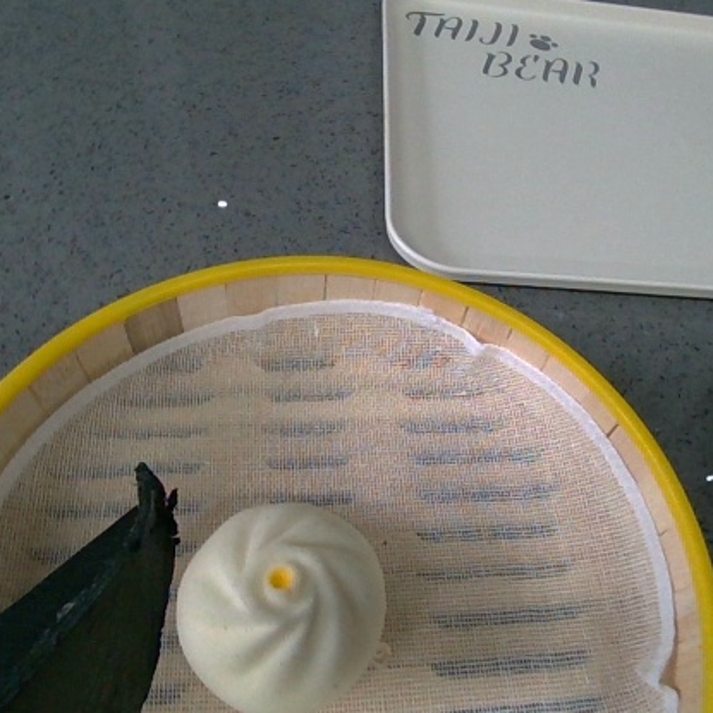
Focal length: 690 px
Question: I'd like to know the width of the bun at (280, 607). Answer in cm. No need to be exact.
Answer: 6 centimetres.

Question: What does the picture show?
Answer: A white pleated bun sits on a cloth in a yellow-rimmed steamer basket, with a dark gripper beside it and a pale tray on the grey speckled surface behind.

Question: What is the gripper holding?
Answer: Nothing that can be seen

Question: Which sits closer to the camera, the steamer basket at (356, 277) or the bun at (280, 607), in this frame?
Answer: The bun.

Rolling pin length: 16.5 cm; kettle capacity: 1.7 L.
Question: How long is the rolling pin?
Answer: The rolling pin is 16.5 cm long.

